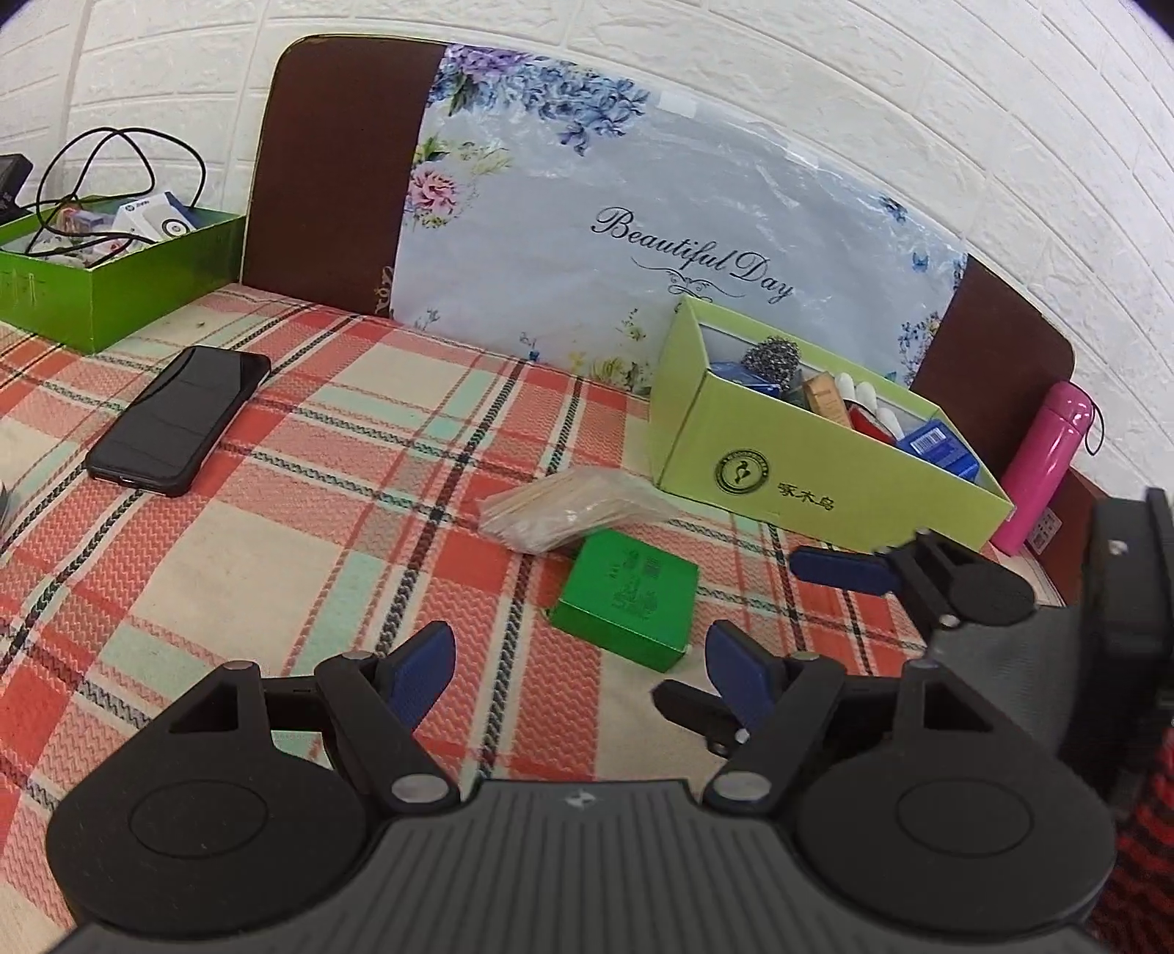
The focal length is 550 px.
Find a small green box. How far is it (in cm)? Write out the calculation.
Location: (624, 599)
Edge pixels: (569, 572), (692, 624)
Size in the image = sqrt((692 - 569)**2 + (624 - 572)**2) = 134 px
Actual size ~ 6.2 cm
Distance = focal length * actual size / size in the image = 550 * 6.2 / 134 = 25.4 cm
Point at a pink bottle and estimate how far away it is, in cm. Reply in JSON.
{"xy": [1043, 470], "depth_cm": 42.1}
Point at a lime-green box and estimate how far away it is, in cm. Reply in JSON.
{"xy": [822, 470], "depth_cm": 33.1}
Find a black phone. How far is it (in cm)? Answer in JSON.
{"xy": [177, 419], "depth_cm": 25.2}
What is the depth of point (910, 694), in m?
0.078
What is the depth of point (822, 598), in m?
0.319
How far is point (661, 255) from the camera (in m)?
0.413
